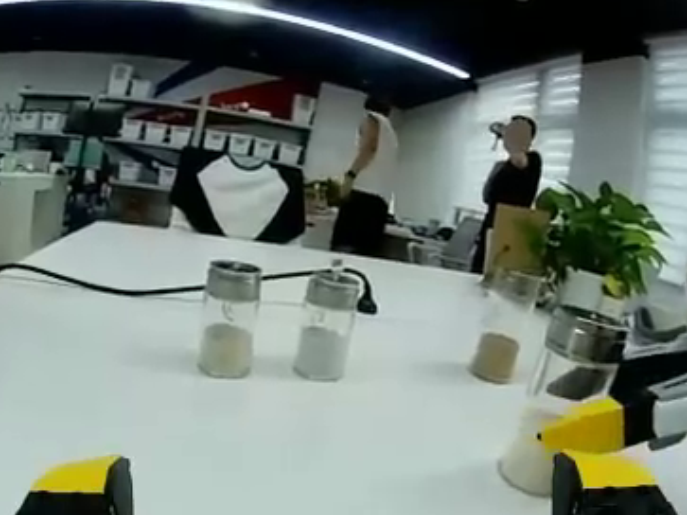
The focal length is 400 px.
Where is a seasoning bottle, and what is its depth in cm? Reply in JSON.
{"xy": [233, 281], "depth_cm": 29.5}
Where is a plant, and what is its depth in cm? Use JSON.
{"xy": [604, 233], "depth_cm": 78.9}
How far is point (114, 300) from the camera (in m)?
0.416
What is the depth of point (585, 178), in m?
2.489
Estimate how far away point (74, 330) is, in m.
0.313
